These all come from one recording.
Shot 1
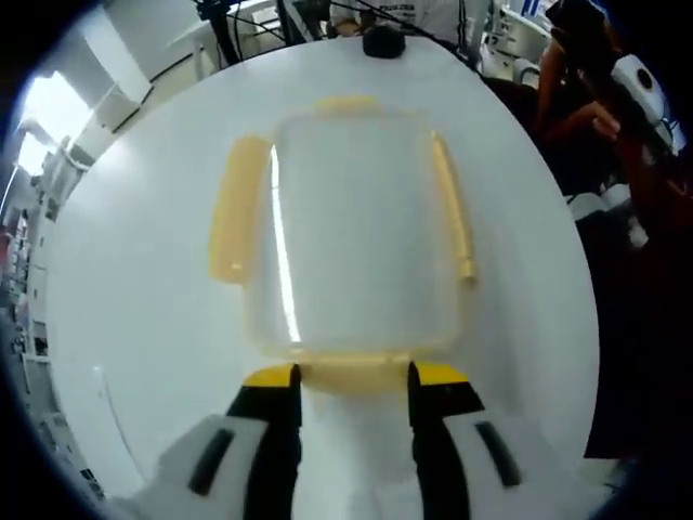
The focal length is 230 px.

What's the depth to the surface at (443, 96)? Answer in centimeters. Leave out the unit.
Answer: 18.9
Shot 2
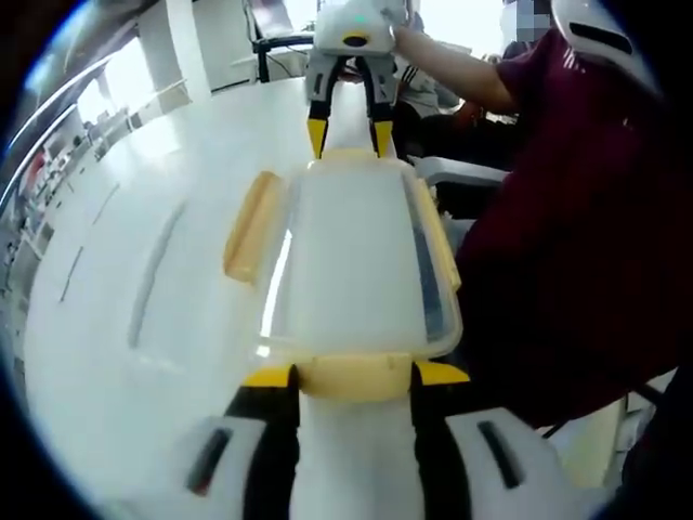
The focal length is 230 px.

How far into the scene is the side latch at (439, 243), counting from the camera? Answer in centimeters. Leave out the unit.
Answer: 15.8
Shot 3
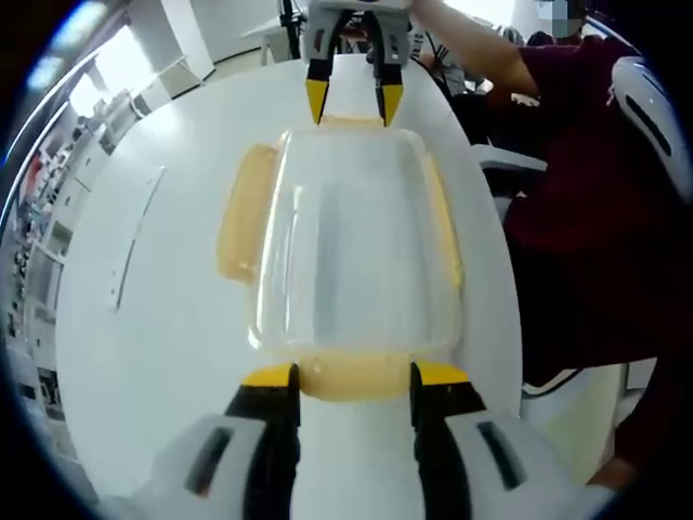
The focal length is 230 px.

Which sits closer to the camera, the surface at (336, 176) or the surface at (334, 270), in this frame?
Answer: surface at (334, 270)
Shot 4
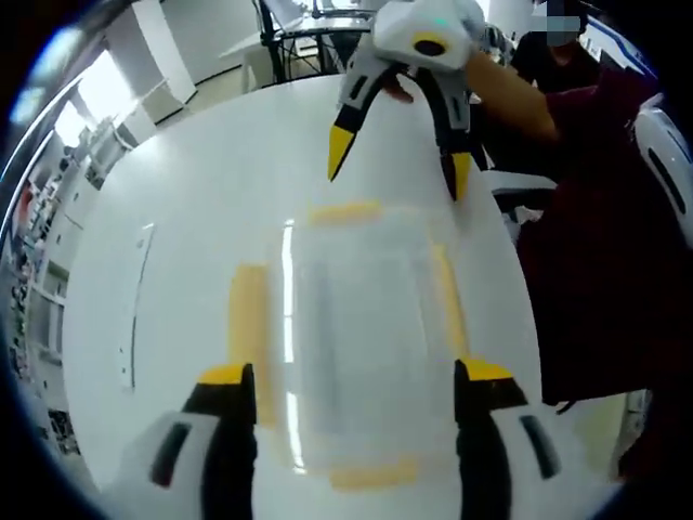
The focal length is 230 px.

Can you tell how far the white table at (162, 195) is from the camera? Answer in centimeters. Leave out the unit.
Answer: 33.6
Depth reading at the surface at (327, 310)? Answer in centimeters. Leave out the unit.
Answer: 23.1
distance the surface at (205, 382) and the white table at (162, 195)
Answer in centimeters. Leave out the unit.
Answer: 45.7
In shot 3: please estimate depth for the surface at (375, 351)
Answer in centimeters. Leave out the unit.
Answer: 16.7
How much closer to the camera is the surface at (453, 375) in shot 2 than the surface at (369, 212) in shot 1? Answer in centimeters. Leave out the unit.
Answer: 6.3
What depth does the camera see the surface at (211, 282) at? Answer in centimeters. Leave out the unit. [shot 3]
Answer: 23.2
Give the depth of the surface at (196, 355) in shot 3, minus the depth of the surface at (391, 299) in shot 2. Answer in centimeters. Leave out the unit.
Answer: 6.1
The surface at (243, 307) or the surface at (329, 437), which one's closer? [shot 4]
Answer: surface at (329, 437)
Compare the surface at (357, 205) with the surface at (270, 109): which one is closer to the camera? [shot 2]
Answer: surface at (357, 205)
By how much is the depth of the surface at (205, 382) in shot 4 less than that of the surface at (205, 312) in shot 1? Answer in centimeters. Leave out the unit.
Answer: 7.0
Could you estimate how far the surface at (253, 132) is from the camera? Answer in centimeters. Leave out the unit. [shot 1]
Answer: 18.4
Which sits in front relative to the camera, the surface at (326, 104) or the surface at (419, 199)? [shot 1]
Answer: surface at (419, 199)
